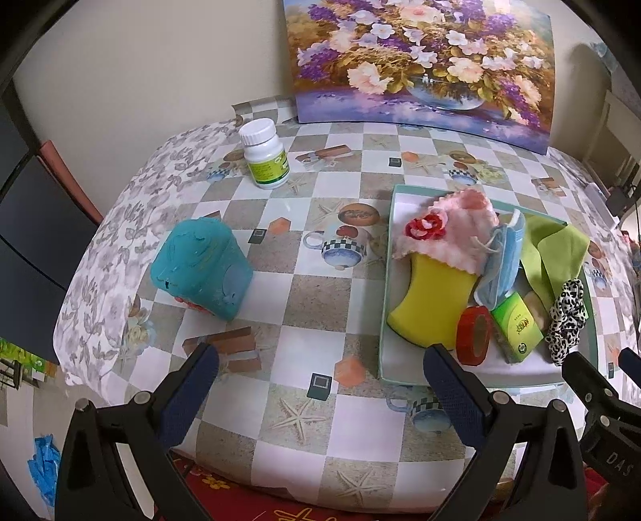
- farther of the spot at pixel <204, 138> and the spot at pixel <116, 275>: the spot at pixel <204, 138>
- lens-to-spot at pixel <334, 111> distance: 42.5 cm
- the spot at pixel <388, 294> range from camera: 24.4 cm
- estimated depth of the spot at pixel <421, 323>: 19.9 cm
